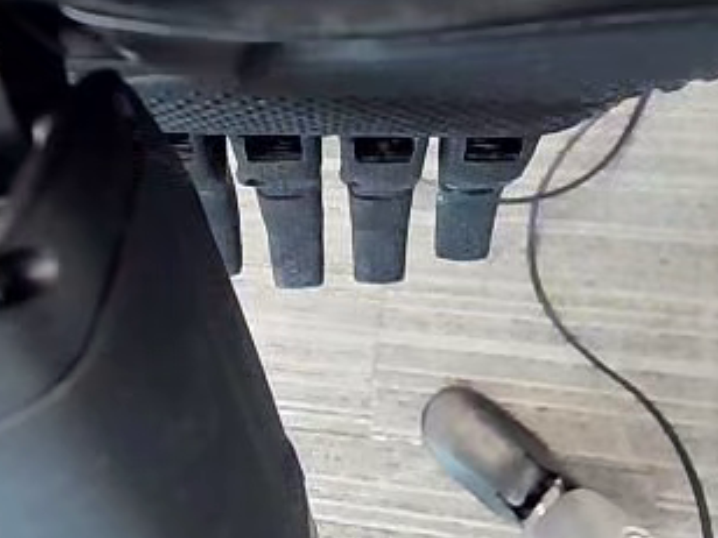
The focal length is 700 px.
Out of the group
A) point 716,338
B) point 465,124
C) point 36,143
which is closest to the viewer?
point 36,143

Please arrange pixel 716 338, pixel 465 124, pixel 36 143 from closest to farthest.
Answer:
pixel 36 143 → pixel 465 124 → pixel 716 338

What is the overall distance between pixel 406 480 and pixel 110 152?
658 millimetres

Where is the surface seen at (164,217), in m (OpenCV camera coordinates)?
(-0.018, -0.005, 0.064)

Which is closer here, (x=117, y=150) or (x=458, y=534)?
(x=117, y=150)

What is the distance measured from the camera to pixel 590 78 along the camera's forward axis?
72 millimetres

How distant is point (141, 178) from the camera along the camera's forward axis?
0.062 meters

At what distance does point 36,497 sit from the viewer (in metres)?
0.053

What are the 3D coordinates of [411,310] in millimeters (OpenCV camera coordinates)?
(50, 38, 676)

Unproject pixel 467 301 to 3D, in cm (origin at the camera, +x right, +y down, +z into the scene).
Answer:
(10.1, 2.9, 66.5)

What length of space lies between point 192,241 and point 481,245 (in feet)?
0.408

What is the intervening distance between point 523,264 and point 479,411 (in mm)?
138

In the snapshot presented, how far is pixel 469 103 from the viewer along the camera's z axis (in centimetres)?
8.1

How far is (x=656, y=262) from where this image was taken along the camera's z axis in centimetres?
64.1

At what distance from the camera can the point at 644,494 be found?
0.636 meters

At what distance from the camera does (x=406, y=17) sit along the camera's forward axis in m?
0.058

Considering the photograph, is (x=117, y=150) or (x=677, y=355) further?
(x=677, y=355)

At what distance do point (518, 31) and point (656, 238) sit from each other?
63.1cm

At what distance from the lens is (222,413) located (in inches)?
2.72

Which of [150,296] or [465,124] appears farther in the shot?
[465,124]

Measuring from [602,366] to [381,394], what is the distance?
0.204 metres

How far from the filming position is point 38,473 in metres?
0.052
